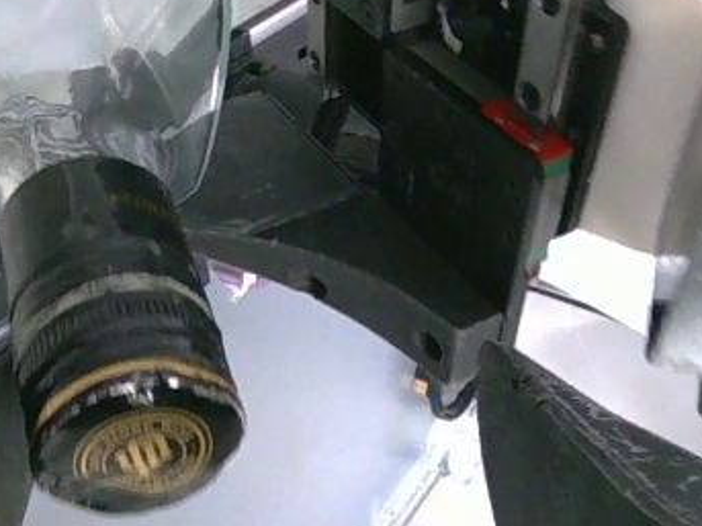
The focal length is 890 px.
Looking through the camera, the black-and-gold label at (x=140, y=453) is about 123 mm away.
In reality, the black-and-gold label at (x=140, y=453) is 19 mm wide.
